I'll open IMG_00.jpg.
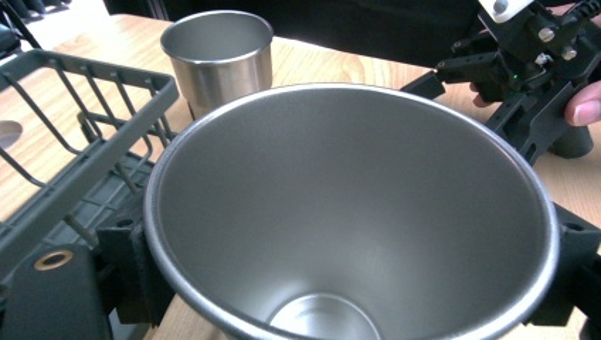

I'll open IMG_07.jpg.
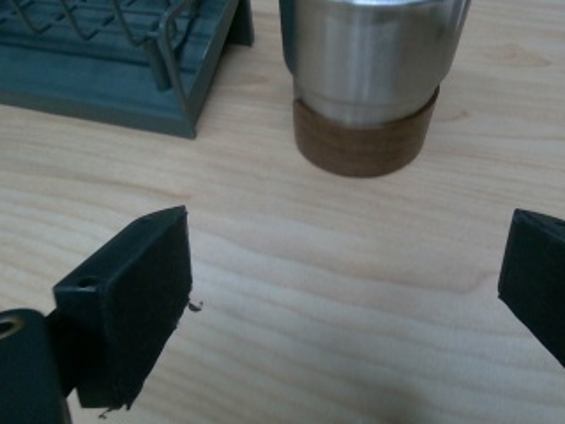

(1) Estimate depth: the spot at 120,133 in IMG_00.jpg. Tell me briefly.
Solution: Maybe 122 millimeters.
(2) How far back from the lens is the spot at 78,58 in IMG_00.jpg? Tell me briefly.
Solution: I'd say 156 millimeters.
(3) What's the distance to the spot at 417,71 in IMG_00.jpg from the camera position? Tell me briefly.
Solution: Maybe 340 millimeters.
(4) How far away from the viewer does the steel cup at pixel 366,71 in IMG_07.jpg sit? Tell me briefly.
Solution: Looks like 134 millimeters.
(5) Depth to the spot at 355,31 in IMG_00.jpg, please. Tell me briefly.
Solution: 1118 millimeters, roughly.
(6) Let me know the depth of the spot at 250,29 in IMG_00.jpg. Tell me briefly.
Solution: Approximately 246 millimeters.
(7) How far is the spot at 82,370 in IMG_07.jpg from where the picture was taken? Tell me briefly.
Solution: Around 66 millimeters.
